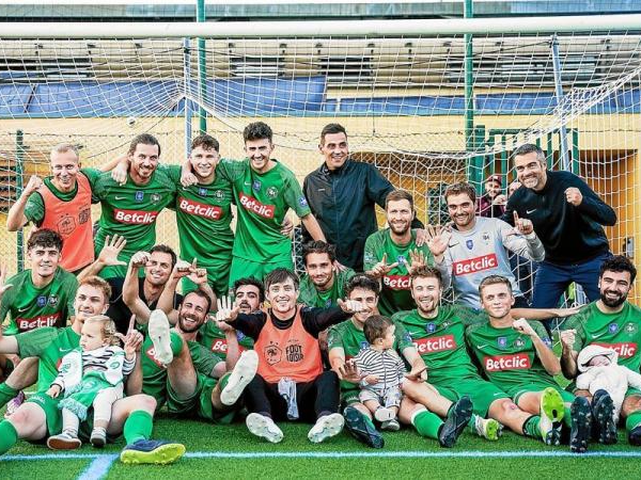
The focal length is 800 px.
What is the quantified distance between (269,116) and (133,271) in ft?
12.6

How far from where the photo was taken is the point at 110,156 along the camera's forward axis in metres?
9.48

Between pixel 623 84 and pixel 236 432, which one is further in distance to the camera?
pixel 623 84

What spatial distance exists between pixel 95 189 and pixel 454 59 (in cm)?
390

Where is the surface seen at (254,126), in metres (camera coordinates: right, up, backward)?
(-0.44, 0.77, -5.34)

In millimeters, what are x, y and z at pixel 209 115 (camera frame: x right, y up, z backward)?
(-1100, 1238, -7895)

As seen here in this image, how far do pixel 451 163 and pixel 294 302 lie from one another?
16.1 ft

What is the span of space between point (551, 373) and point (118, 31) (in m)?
3.95

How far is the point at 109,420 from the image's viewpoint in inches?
155

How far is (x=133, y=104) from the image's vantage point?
25.4 feet

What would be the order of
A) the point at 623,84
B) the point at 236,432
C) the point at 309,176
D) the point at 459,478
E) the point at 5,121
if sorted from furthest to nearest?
the point at 5,121
the point at 623,84
the point at 309,176
the point at 236,432
the point at 459,478

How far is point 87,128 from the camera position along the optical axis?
8.89 m

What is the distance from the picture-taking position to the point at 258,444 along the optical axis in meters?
4.08

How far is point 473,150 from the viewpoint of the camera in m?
7.99

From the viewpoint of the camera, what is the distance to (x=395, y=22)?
6.05 meters

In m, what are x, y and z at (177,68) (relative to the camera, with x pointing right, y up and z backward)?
(-1.33, 1.60, -7.40)

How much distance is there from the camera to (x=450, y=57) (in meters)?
7.43

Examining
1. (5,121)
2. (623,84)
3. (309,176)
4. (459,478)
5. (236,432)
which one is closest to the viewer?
(459,478)

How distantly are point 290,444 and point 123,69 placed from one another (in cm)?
455

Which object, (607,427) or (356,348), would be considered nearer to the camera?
(607,427)

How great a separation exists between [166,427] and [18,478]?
1.23m

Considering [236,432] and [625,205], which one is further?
[625,205]

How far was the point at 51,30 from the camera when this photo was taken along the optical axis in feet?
19.4
